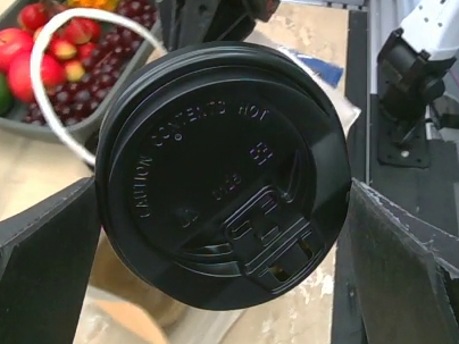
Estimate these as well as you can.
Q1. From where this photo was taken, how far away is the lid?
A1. 6 in

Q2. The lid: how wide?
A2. 3 in

